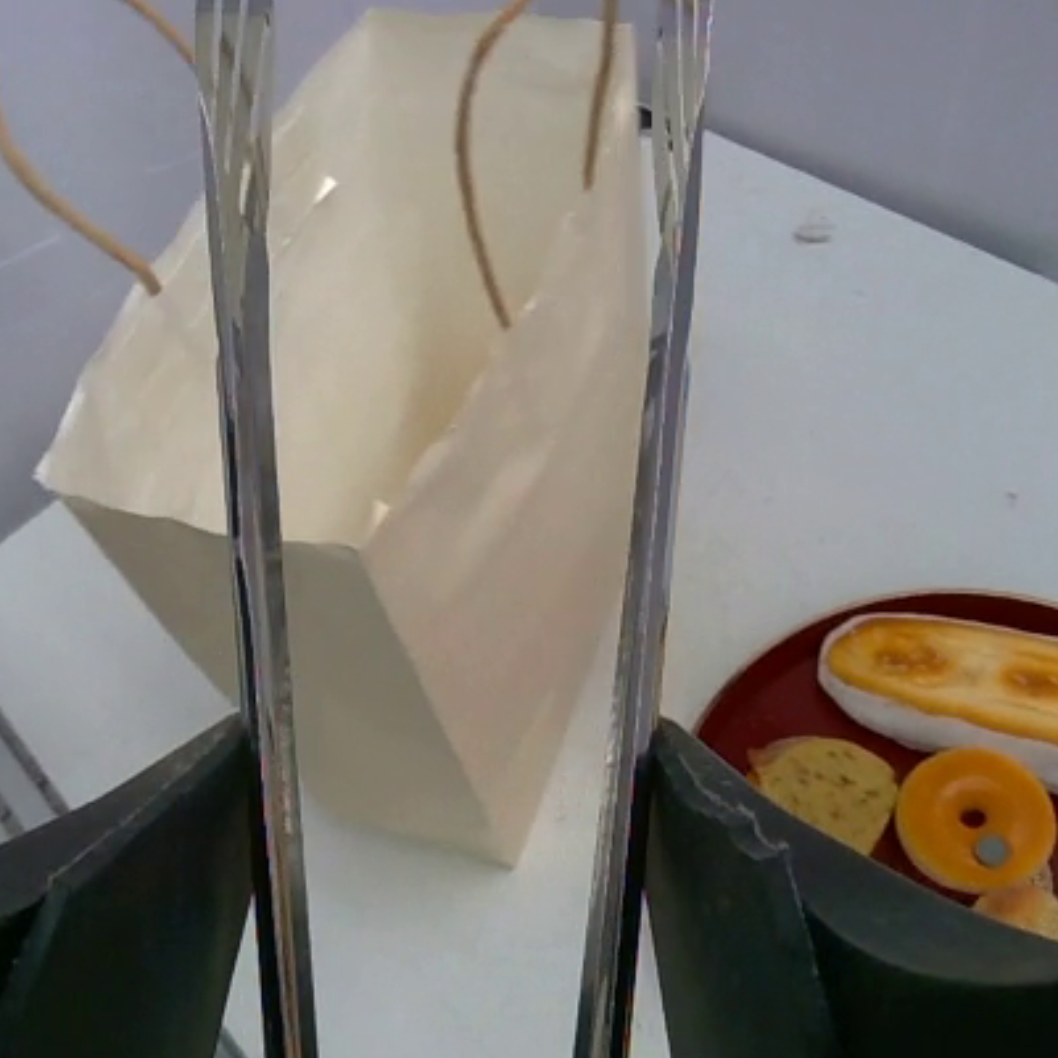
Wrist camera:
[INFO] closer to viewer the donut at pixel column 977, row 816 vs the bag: bag
